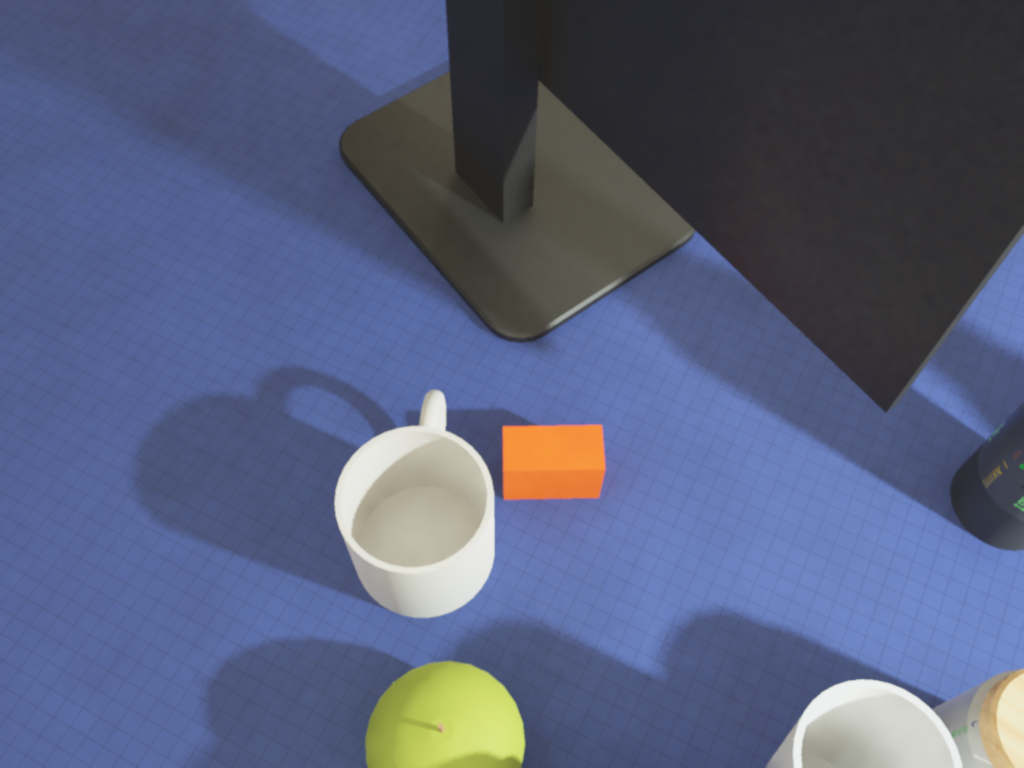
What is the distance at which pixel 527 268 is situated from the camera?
0.656m

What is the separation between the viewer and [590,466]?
55.5cm

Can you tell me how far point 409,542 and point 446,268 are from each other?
186 millimetres

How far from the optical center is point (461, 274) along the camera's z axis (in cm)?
65.3

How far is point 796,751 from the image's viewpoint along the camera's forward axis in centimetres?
41.7

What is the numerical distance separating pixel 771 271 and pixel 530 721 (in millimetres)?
263

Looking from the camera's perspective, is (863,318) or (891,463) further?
(891,463)

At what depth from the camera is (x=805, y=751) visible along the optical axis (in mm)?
515

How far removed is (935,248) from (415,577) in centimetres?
27.8

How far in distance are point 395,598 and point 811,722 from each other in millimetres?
214

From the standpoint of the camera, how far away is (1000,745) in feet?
1.391

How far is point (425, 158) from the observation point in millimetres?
700

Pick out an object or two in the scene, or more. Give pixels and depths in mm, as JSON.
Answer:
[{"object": "monitor", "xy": [740, 138], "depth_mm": 460}, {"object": "mug", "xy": [418, 516], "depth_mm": 579}]

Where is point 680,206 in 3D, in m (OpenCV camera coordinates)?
(0.089, -0.094, 0.533)

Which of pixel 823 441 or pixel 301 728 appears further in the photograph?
pixel 823 441

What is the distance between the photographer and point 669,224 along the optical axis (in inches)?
26.56

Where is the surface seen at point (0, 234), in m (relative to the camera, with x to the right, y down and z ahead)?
(-0.344, -0.101, 0.678)
